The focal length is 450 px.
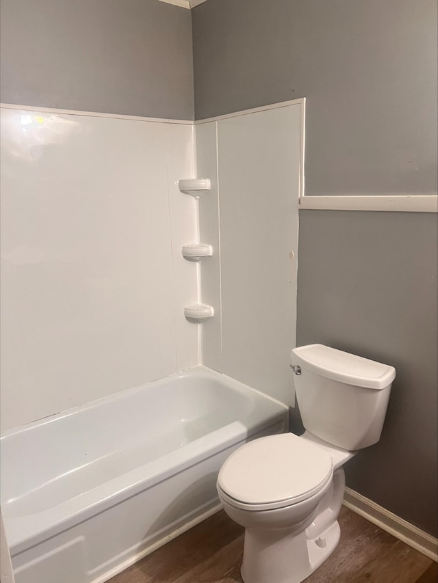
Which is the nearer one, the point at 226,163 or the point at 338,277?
the point at 338,277

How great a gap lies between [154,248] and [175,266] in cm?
17

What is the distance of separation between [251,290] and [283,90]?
89cm

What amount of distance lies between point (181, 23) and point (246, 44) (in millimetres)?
447

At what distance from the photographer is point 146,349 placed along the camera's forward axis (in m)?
2.36

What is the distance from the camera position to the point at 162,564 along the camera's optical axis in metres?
1.69

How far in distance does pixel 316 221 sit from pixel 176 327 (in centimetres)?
102

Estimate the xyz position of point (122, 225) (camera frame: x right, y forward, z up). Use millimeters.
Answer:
(-462, 2170, 319)

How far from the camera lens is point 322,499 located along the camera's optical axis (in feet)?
5.68

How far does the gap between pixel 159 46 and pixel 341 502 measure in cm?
218

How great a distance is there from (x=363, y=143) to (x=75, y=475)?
185 cm

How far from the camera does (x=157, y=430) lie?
236 centimetres

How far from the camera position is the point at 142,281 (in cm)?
228

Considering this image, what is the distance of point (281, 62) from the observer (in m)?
1.84

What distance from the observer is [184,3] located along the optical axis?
2.19 m

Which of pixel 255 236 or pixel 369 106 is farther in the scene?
pixel 255 236

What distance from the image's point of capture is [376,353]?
1711 millimetres

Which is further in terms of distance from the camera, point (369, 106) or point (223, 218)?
point (223, 218)

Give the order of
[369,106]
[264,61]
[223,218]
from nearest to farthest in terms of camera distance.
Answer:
[369,106] → [264,61] → [223,218]

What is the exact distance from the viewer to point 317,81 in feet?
5.64

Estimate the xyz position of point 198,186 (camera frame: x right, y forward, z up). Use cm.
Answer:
(-10, 231, 53)

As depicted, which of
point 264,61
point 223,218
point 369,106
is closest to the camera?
point 369,106

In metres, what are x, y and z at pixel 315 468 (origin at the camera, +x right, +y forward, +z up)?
(0.32, 1.51, -0.59)
